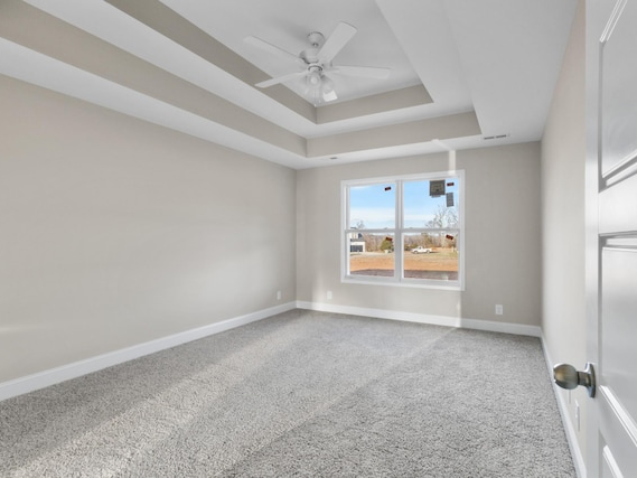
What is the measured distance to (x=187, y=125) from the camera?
3.77m

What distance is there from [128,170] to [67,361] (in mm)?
1779

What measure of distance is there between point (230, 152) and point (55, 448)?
3.46m

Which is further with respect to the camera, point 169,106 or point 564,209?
point 169,106

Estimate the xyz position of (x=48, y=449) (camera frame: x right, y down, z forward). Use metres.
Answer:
(-1.54, 1.21, 2.08)

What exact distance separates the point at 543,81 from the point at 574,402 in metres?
2.27

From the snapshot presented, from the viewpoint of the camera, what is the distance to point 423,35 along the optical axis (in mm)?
2472

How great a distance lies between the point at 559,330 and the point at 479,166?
257 centimetres

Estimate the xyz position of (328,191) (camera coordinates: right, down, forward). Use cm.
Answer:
(17, -75, 560)

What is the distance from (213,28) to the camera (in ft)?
9.27

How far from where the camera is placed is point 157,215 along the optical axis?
3.78m

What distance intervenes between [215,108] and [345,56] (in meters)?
1.39

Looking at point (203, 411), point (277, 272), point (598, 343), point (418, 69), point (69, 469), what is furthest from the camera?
point (277, 272)

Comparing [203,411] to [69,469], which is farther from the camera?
[203,411]

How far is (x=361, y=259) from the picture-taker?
5.51 meters

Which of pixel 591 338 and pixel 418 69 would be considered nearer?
pixel 591 338

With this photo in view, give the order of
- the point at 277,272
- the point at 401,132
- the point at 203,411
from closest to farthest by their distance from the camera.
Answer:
1. the point at 203,411
2. the point at 401,132
3. the point at 277,272

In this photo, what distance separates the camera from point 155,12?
2.49 metres

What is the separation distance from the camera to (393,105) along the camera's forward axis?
392 cm

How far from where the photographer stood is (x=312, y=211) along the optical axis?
226 inches

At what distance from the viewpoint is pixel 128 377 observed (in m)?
3.08

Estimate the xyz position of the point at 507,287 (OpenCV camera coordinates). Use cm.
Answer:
(237, 60, 430)

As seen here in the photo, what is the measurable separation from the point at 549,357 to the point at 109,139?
449 centimetres
